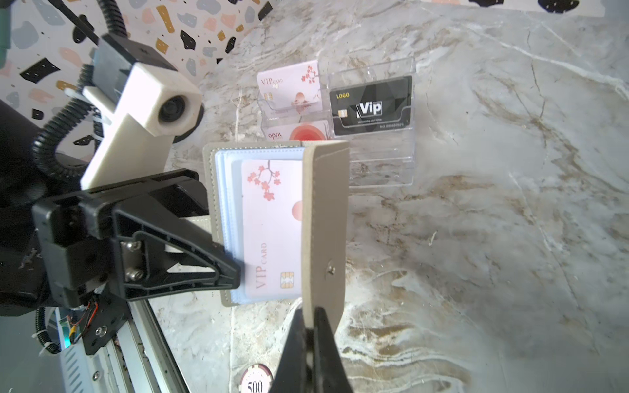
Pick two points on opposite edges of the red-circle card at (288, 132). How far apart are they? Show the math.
True span ≈ 9.1 cm
Endpoints: (265, 134), (330, 129)
Apparent span = √((330 - 265)² + (134 - 129)²) = 65 px
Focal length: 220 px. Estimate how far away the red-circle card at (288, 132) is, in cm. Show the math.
Depth = focal length · true span / apparent span = 220 · 9.1 / 65 = 30.8 cm
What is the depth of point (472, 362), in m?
0.20
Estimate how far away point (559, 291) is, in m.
0.20
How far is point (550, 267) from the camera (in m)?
0.21
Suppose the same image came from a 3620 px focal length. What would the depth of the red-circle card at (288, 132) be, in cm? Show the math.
Depth = focal length · true span / apparent span = 3620 · 9.1 / 65 = 506.8 cm
